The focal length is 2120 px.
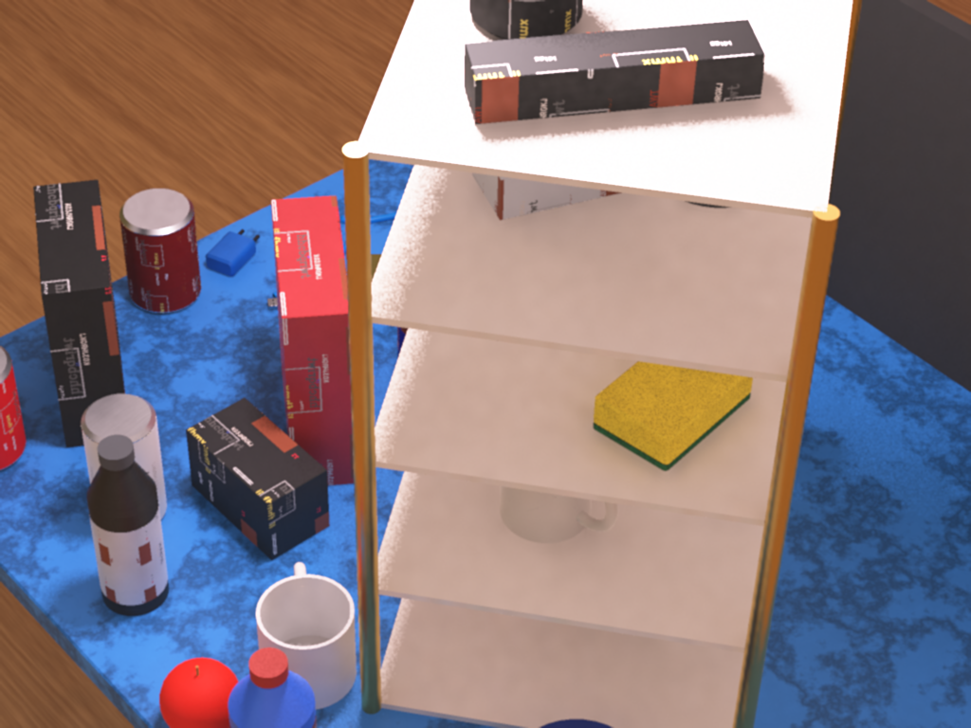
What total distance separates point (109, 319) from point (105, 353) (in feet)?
0.132

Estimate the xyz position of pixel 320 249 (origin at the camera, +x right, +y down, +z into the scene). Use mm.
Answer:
(-149, -103, 1910)

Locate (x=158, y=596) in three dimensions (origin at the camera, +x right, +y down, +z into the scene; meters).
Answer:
(-0.288, 0.205, 1.867)

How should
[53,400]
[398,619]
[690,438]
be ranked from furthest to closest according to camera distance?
[53,400]
[398,619]
[690,438]

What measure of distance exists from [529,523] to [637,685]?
195 millimetres

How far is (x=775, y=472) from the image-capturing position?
4.977 ft

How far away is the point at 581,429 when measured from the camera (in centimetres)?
162.6

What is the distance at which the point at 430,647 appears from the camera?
6.033 feet

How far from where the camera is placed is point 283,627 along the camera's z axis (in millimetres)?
1831

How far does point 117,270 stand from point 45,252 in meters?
1.474

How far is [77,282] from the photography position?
6.236 ft

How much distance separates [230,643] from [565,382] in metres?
0.408

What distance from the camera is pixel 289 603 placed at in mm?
1815

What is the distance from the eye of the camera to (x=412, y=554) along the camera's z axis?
1.724 metres

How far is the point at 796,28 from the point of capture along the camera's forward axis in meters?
1.517

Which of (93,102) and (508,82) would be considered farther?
(93,102)

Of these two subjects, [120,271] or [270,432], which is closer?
[270,432]
